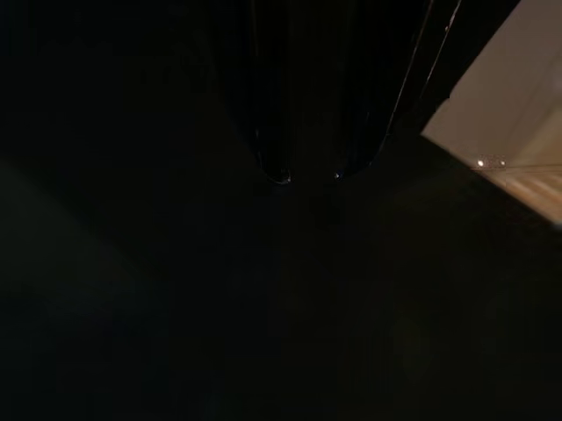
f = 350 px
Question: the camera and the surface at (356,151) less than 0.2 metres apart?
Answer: Yes.

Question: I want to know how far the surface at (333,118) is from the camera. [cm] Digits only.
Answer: 9.1

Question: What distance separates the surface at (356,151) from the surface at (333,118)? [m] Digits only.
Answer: 0.011

